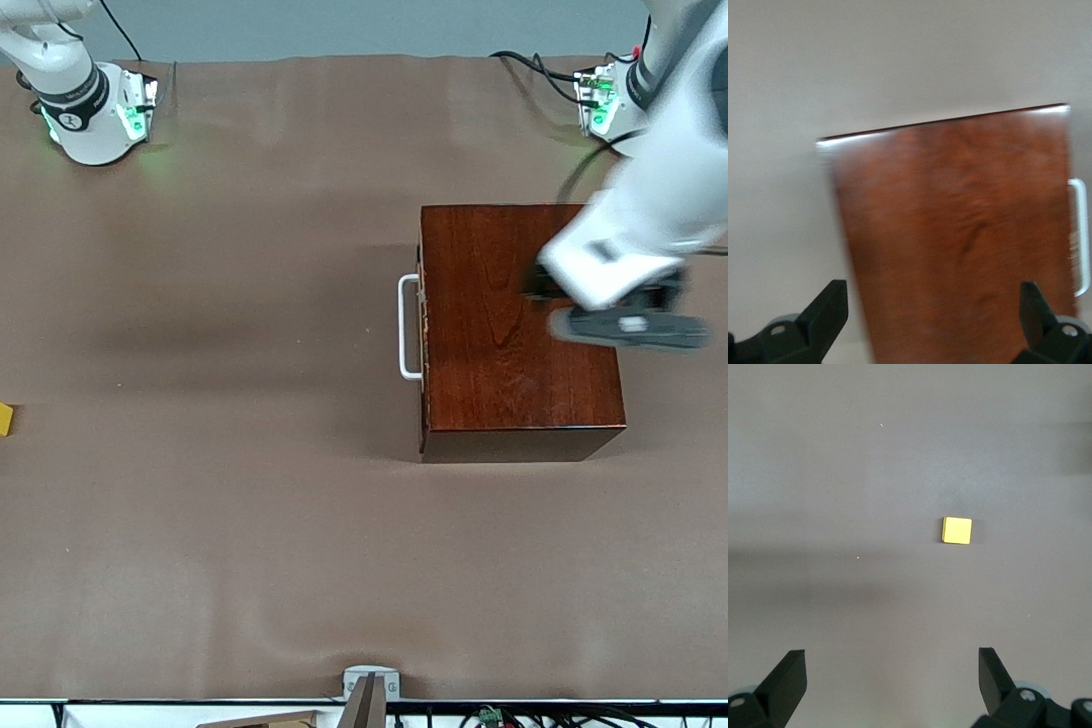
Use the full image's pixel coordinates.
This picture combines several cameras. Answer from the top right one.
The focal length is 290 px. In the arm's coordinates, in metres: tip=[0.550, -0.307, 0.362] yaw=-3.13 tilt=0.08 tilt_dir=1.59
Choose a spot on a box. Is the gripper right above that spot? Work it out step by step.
Box: at (957, 242)
Going straight down, the gripper lands at: (942, 218)
Error right in the picture ≈ 0.016 m
Error up in the picture ≈ -0.027 m
Picture right, in the arm's axes = (cos(yaw), sin(yaw)) = (cos(-3.13), sin(-3.13)) = (-1.000, -0.012)
Picture up, in the arm's axes = (-sin(yaw), cos(yaw)) = (0.012, -1.000)
Move = error right × picture right + error up × picture up = 0.016 × (-1.000, -0.012) + (-0.027) × (0.012, -1.000) = (-0.016, 0.027) m
Goal = tip + move = (0.550, -0.307) + (-0.016, 0.027) = (0.534, -0.280) m
Length of the move = √((-0.016)² + 0.027²) = 0.031 m
Lined up (within 0.02 m)? 0.031 ≥ 0.02, so no
